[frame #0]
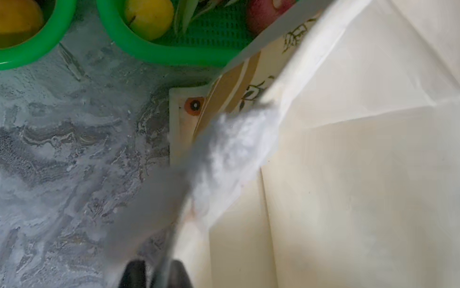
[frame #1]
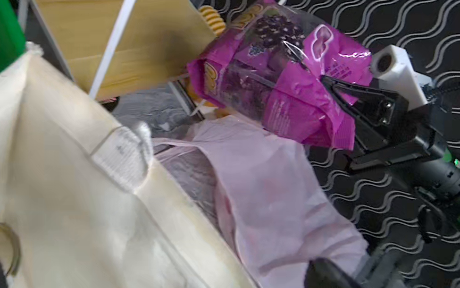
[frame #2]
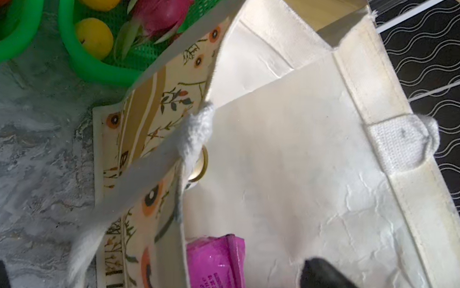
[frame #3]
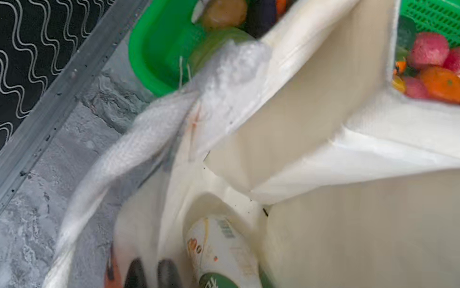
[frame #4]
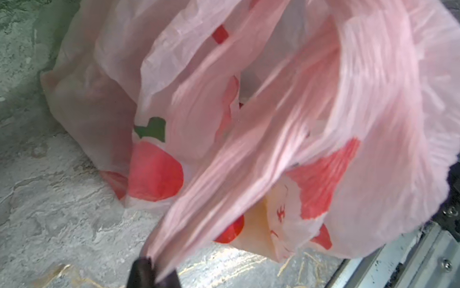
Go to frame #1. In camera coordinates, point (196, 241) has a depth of 213 mm.
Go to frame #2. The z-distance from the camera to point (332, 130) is 290 mm.
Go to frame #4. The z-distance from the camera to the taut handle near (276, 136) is 92 mm.
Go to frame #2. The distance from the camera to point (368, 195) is 291 mm.
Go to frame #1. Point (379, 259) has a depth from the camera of 775 mm.
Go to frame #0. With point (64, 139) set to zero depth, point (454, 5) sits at -202 mm.
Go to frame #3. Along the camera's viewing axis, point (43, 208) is 364 mm out.
